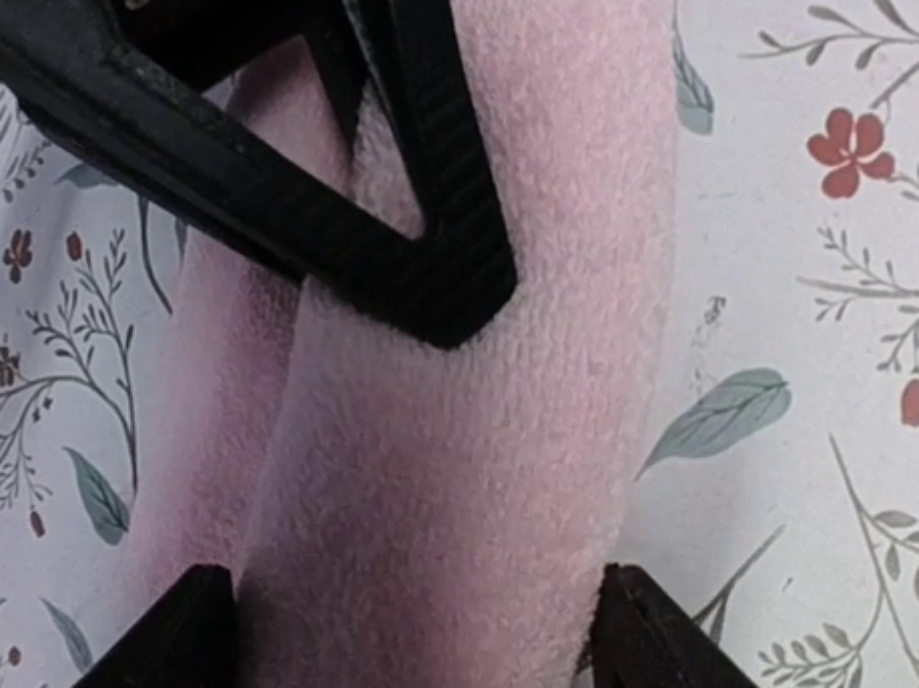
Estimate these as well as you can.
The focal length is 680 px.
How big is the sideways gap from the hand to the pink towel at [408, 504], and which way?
Probably 0.001 m to the left.

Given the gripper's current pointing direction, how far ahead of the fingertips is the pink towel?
The pink towel is 0.006 m ahead.

